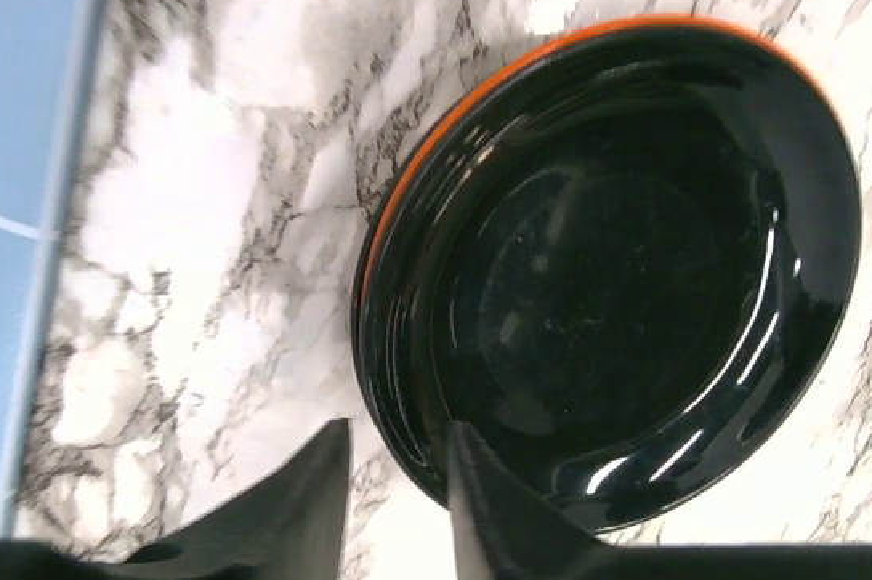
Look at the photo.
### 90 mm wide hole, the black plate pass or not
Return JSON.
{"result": false}

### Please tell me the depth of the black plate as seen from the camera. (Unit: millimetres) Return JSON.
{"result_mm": 182}

